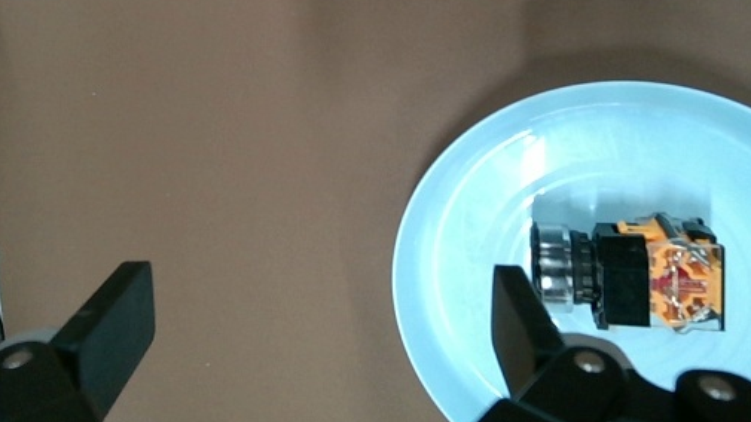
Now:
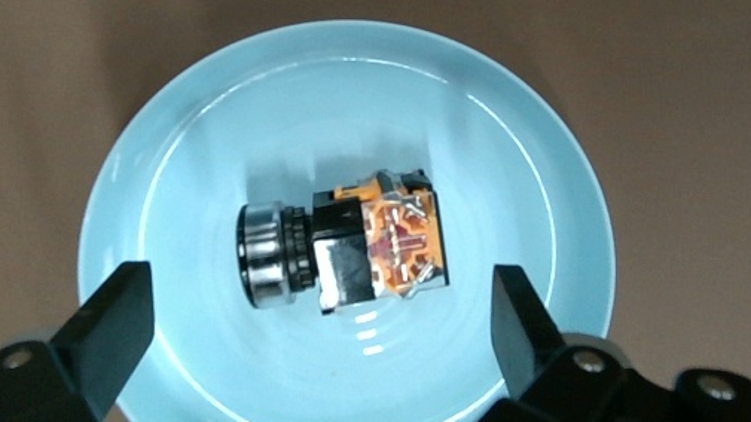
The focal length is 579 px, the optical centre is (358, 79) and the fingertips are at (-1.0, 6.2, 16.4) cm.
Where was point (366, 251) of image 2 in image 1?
[648, 284]
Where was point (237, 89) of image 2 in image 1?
[537, 127]
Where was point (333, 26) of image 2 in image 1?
[629, 85]
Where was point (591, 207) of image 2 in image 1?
out of view
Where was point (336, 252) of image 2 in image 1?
[619, 279]
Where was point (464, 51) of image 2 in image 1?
out of view
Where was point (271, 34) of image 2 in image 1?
[572, 88]
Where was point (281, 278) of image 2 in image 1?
[567, 291]
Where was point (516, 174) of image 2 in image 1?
out of view
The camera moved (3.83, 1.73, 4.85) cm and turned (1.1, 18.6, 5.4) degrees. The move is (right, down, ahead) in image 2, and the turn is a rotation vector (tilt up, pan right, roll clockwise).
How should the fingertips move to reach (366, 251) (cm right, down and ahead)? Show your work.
Same point in image 1: (648, 284)
Lens distortion: small
With the camera's turn undone = (648, 284) rotated by (-1.1, -18.6, -5.4) degrees = (457, 258)
Shift in x = 457 - 366 = 91 px
Pixels from centre = 457 - 358 = 99 px
Depth = (focal length × move right - pixels from centre × move ahead) / shift = (579 × 3.83 - 99 × 4.85) / 91 = (2217.57 - 480.15) / 91 = 1737.42 / 91 = 19.1 cm
Right of the camera = (x - centre x) × depth / focal length = (366 - 358) × 19.1 / 579 = 0.3 cm
Down from the camera = (y - centre y) × depth / focal length = (251 - 79) × 19.1 / 579 = 5.7 cm
Offset = (right, down, depth) - fingertips = (0.3, 5.7, 19.1) - (-1.0, 6.2, 16.4) = (1.3, -0.5, 2.7) cm
Would closing now pinch that exact spot? no
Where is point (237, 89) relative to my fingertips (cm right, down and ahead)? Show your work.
Same point in image 1: (537, 127)
Lens distortion: small
With the camera's turn undone = (537, 127) rotated by (-1.1, -18.6, -5.4) degrees = (348, 128)
Shift in x = 348 - 237 = 111 px
Pixels from centre = 348 - 358 = -10 px
Depth = (focal length × move right - pixels from centre × move ahead) / shift = (579 × 3.83 - (-10) × 4.85) / 111 = (2217.57 - (-48.5)) / 111 = 2266.07 / 111 = 20.4 cm
Right of the camera = (x - centre x) × depth / focal length = (237 - 358) × 20.4 / 579 = -4.3 cm
Down from the camera = (y - centre y) × depth / focal length = (89 - 79) × 20.4 / 579 = 0.4 cm
Offset = (right, down, depth) - fingertips = (-4.3, 0.4, 20.4) - (-1.0, 6.2, 16.4) = (-3.3, -5.8, 4.0) cm
Would closing now pinch that exact spot? no
